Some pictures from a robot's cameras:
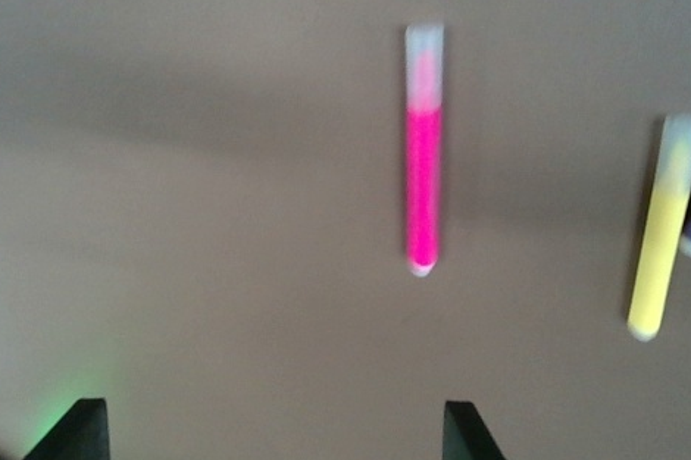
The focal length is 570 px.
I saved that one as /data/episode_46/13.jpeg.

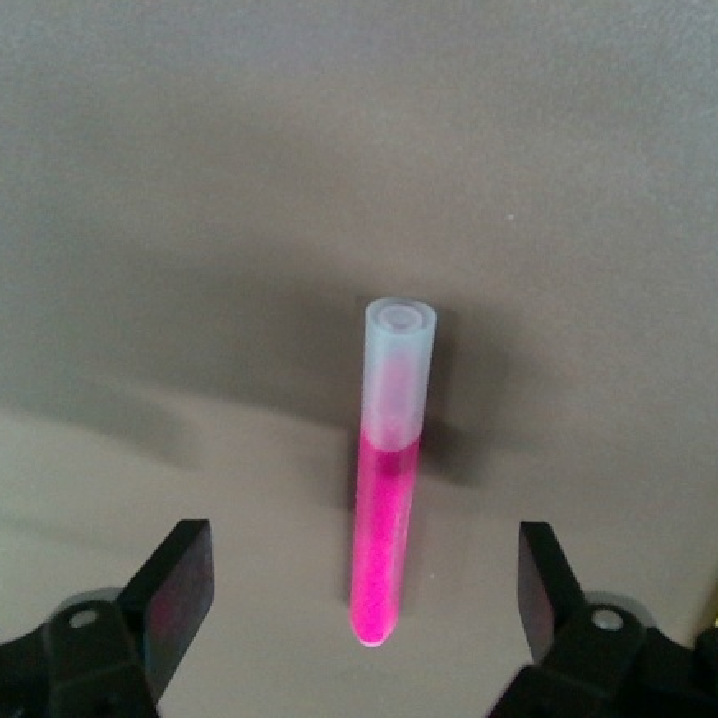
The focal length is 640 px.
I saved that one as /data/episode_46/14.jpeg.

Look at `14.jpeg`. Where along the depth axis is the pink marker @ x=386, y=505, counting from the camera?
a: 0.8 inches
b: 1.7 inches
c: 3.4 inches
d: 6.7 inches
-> d
